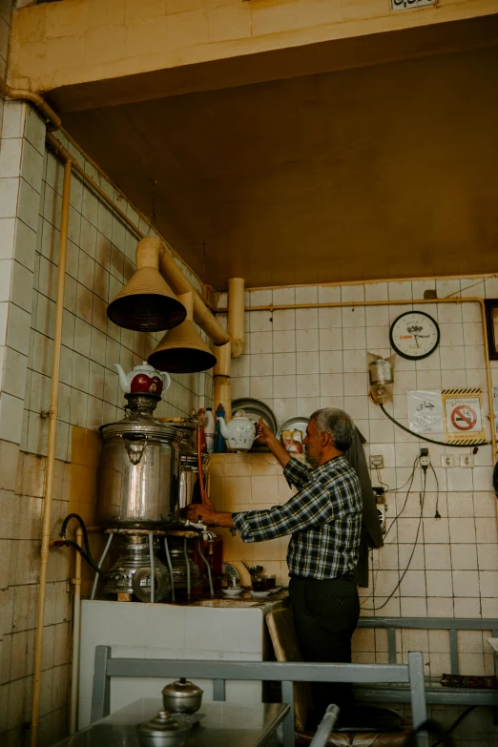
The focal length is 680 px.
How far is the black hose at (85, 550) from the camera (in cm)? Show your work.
Edges: (54, 540), (109, 577)
Real size: about 30.1 cm
Apparent size = sqrt((109 - 54)^2 + (577 - 540)^2) = 66 px
Depth = focal length * real size / apparent size = 680 * 30.1 / 66 = 310.1 cm
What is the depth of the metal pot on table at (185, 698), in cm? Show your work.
Edges: (162, 696), (202, 696)
Real size: about 10.3 cm
Apparent size = 202 - 162 = 40 px
Depth = focal length * real size / apparent size = 680 * 10.3 / 40 = 175.1 cm
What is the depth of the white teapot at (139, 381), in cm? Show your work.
Edges: (118, 376), (170, 380)
Real size: about 26.7 cm
Apparent size = sqrt((170 - 118)^2 + (380 - 376)^2) = 52 px
Depth = focal length * real size / apparent size = 680 * 26.7 / 52 = 349.2 cm
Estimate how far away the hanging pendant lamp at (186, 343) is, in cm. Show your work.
Edges: (148, 363), (198, 330)
Real size: about 32.5 cm
Apparent size = sqrt((198 - 148)^2 + (363 - 330)^2) = 60 px
Depth = focal length * real size / apparent size = 680 * 32.5 / 60 = 368.3 cm
